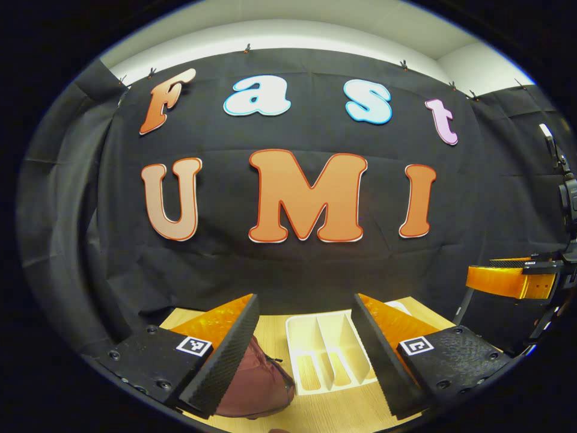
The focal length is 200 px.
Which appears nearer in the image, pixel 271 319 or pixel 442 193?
pixel 442 193

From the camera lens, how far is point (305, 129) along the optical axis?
1.569 ft

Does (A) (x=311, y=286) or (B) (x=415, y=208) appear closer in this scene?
(B) (x=415, y=208)

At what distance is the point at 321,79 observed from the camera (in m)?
0.427

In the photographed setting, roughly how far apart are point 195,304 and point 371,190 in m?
0.777

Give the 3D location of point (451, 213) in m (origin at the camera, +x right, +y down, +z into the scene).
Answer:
(0.619, -0.019, 0.543)

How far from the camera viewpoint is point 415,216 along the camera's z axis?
538mm

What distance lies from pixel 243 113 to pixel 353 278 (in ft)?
2.280

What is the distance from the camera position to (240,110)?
46.5 cm

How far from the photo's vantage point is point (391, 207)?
535 mm

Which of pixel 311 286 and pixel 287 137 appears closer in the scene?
pixel 287 137

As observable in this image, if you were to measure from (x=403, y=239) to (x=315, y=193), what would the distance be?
36.0cm

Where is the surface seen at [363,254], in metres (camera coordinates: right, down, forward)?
(0.243, 0.140, 0.577)

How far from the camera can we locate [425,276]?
0.619 m

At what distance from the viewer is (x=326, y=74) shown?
1.386 ft

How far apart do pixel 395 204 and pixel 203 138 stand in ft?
2.082

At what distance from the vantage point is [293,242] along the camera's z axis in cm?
56.7

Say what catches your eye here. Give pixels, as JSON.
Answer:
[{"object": "dark red schoolbag", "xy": [256, 382]}, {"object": "cream bookshelf", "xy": [329, 355]}]
